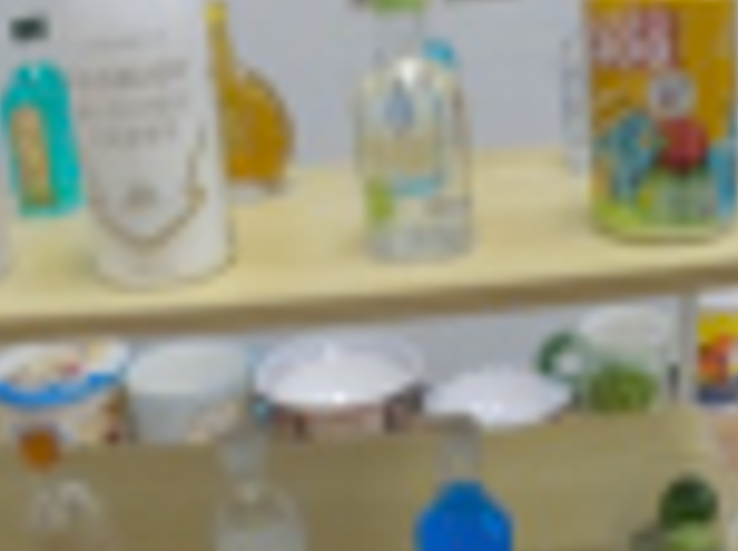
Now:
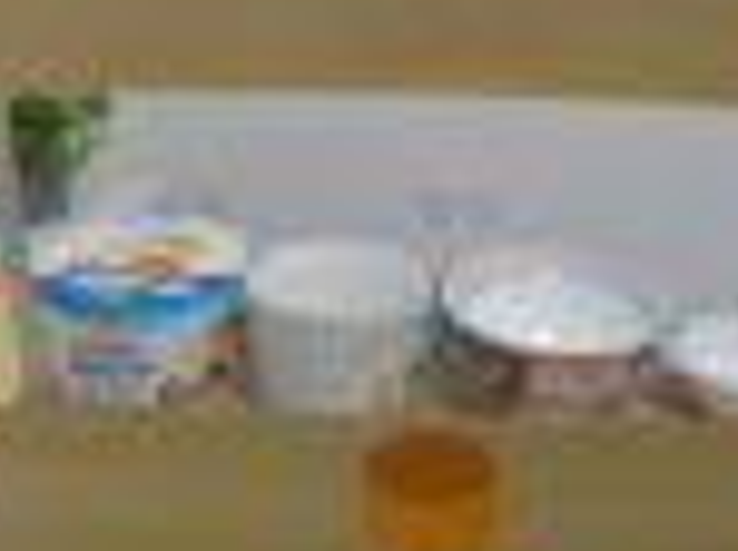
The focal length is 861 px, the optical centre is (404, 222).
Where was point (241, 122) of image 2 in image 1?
hidden
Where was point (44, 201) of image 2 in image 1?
hidden
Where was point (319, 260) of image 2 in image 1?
[178, 356]
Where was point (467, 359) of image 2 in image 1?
[274, 416]
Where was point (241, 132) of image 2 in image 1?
hidden
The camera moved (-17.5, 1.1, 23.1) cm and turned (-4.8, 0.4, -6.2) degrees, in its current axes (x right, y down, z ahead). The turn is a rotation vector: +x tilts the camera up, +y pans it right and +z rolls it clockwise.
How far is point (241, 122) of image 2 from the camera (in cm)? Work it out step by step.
Same point in image 1: hidden, so can't triangulate
Depth by eye ≈ 194.1 cm
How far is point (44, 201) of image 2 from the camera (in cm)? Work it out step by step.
Same point in image 1: hidden, so can't triangulate
Depth by eye ≈ 129.7 cm
